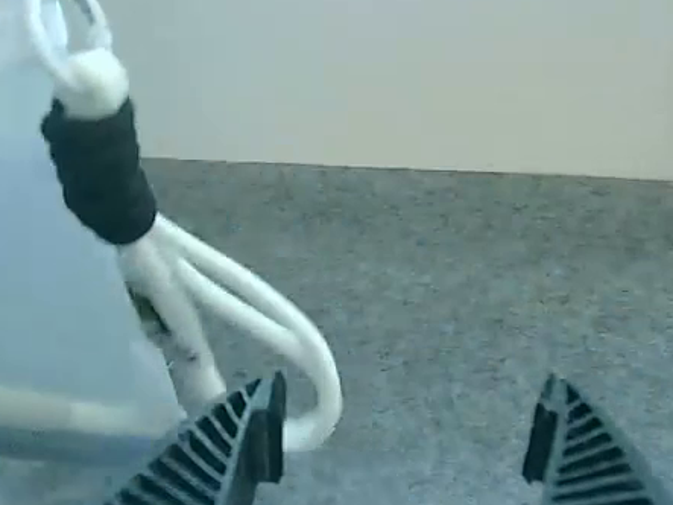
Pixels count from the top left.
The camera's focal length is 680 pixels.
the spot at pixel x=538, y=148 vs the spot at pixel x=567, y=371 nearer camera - The spot at pixel x=567, y=371
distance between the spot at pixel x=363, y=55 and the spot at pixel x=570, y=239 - 181 mm
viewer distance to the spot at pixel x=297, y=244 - 426 mm
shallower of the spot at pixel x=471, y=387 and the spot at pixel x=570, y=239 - The spot at pixel x=471, y=387
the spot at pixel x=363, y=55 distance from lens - 461 mm
